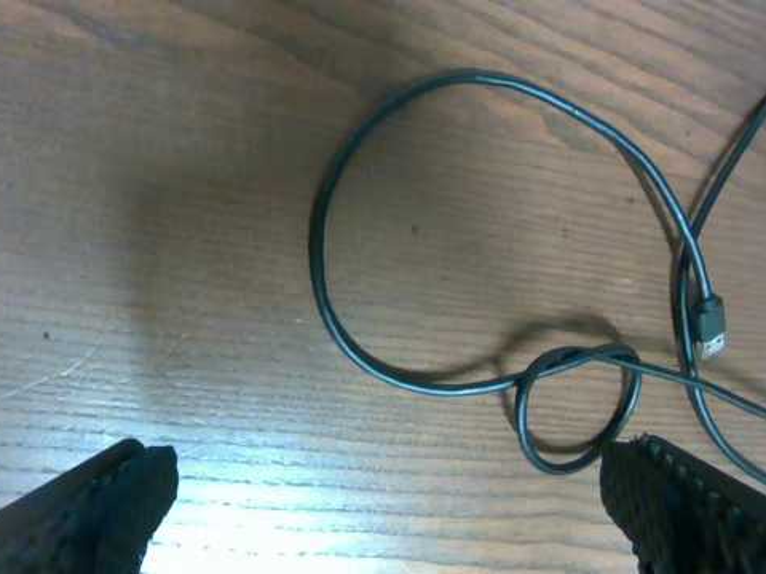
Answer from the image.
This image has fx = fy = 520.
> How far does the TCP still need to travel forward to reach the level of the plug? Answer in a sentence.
Along the gripper's pointing direction, the plug lies ahead of the fingertips by 5.1 inches.
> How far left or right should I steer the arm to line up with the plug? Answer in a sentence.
The TCP must translate sideways to align with the plug, by 5.5 inches to the right.
